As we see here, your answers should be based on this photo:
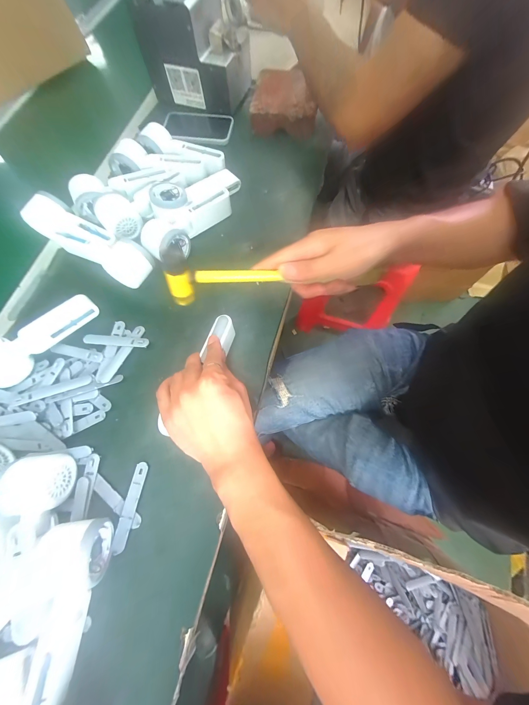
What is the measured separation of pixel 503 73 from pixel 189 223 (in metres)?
0.506

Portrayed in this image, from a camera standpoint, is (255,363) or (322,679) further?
(255,363)

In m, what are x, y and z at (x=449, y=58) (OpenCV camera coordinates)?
(0.231, -0.367, 0.301)

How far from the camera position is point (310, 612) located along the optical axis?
170 millimetres

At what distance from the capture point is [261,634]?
0.415m

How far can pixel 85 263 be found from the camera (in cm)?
39.8

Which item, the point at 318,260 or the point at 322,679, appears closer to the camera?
the point at 322,679

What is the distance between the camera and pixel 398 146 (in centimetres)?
41.8

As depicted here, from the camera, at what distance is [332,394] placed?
427 millimetres

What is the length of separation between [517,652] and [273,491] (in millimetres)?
659

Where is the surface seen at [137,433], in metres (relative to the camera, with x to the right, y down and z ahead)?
(-0.170, 0.108, 0.324)

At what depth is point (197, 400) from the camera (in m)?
0.237

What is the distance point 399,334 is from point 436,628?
597 mm

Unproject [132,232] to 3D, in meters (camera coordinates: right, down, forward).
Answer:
(-0.220, -0.202, 0.404)

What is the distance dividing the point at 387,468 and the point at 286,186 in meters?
0.524

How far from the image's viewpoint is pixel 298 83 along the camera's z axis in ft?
1.677

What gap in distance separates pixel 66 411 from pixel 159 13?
645 millimetres

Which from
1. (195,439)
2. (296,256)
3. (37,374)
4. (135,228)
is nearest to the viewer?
(195,439)

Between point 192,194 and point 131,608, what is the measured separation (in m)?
0.575

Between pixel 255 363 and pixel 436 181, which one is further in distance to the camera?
pixel 436 181

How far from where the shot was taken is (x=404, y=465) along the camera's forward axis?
378 mm

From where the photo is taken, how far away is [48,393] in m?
0.322

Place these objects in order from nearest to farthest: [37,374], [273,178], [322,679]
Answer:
[322,679], [37,374], [273,178]
